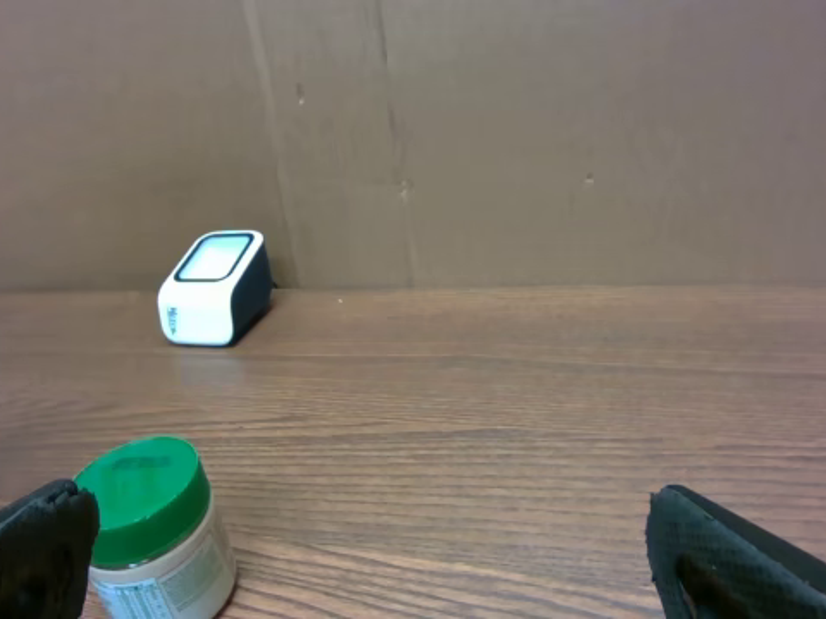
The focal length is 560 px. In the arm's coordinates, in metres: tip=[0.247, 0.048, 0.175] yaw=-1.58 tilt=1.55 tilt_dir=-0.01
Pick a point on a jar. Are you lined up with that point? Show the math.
Jar: pixel (164, 569)
Where the gripper would land, going straight down: below the picture
Error right in the picture: about -0.121 m
Error up in the picture: about 0.110 m
Picture right, in the arm's axes = (cos(yaw), sin(yaw)) = (cos(-1.58), sin(-1.58)) = (-0.009, -1.000)
Picture up, in the arm's axes = (-sin(yaw), cos(yaw)) = (1.000, -0.009)
Move = error right * picture right + error up * picture up = -0.121 * (-0.009, -1.000) + 0.110 * (1.000, -0.009) = (0.111, 0.120) m
Target = tip + move = (0.247, 0.048) + (0.111, 0.120) = (0.358, 0.168) m
Length of the move = sqrt(0.111^2 + 0.120^2) = 0.163 m
Lined up (within 0.02 m)? 0.163 >= 0.02, so no
